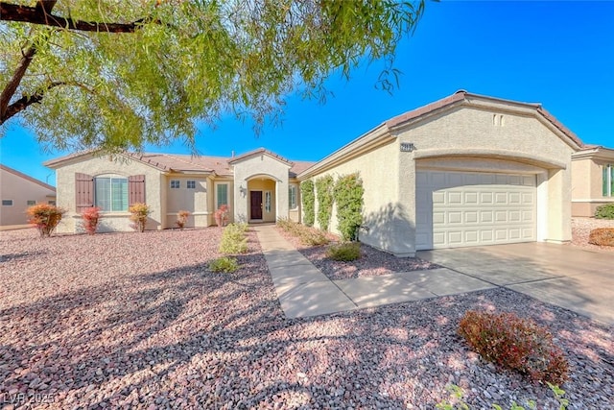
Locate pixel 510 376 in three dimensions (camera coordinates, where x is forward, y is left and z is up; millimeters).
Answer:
(2320, -1970, -1660)

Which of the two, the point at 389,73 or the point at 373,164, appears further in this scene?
the point at 373,164

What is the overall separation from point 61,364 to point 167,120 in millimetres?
3582

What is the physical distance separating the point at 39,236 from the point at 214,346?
13.5 metres

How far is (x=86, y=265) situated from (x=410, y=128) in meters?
9.72

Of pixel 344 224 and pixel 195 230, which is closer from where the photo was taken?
pixel 344 224

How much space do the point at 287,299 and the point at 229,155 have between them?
2125 centimetres

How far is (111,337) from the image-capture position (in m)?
3.05

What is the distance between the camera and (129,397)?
2088mm

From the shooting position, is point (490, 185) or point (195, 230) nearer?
point (490, 185)

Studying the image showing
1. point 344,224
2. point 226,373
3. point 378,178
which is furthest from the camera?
point 344,224

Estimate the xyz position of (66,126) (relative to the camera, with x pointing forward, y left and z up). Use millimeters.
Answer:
(4949, 4955, 1622)

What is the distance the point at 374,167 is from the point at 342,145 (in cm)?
309

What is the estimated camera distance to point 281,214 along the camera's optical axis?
15.7 meters

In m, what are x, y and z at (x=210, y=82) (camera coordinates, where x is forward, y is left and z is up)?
(2.65, 1.06, 1.35)

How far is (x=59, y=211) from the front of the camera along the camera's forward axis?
36.0 ft

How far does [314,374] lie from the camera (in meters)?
2.36

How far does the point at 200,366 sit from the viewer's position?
2492 millimetres

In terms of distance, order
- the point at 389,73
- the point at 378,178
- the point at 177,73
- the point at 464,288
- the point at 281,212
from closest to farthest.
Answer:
1. the point at 389,73
2. the point at 177,73
3. the point at 464,288
4. the point at 378,178
5. the point at 281,212

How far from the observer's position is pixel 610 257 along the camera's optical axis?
22.6 ft

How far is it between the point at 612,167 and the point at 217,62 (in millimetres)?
20731

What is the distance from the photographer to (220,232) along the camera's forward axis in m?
12.6

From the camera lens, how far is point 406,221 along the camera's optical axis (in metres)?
7.00
